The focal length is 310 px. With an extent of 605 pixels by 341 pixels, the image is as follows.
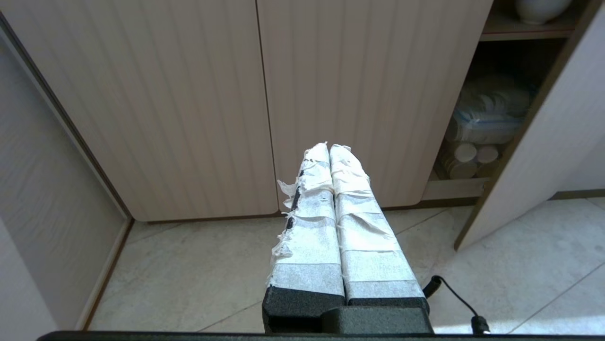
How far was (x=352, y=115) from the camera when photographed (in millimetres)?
691

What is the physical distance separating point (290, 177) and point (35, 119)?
57.0 centimetres

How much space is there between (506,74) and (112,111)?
3.744 feet

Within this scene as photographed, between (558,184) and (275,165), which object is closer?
(275,165)

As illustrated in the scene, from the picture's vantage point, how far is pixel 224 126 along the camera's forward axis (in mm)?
692

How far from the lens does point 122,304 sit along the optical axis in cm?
78.4

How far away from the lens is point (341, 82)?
63.1 centimetres

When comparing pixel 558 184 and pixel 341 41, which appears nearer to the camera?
pixel 341 41

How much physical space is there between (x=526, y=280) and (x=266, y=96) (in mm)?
812

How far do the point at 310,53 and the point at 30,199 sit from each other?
63.8 cm

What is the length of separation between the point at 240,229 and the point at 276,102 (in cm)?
45.1

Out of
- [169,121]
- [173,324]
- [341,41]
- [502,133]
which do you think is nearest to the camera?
[341,41]

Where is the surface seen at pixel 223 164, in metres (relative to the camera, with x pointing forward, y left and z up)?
(0.771, 0.192, 0.028)

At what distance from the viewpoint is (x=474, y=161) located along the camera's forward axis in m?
0.90

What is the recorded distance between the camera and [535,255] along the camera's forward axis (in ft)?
2.77

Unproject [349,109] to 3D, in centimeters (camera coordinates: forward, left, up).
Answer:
(67.8, -10.7, 14.6)

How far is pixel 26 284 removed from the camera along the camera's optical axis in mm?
616

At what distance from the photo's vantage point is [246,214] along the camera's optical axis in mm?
919

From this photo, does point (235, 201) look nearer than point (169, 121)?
No

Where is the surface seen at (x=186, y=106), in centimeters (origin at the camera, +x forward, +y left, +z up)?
(65.3, 24.1, 14.5)

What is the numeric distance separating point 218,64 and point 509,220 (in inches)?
35.19

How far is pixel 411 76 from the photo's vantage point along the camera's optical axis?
2.067ft

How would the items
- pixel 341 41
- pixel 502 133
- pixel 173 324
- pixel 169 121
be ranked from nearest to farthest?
pixel 341 41
pixel 169 121
pixel 173 324
pixel 502 133
